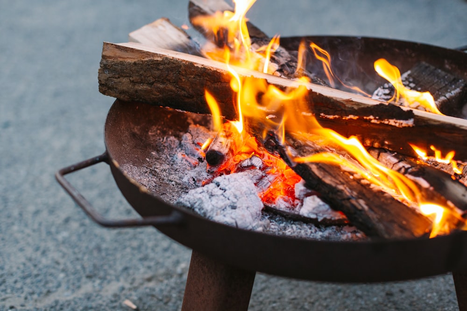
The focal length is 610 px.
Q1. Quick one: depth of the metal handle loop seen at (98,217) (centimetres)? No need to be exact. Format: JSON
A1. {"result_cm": 74}

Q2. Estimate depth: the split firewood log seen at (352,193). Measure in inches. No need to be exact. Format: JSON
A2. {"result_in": 32}

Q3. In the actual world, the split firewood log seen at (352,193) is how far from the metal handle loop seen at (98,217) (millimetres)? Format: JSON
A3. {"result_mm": 331}

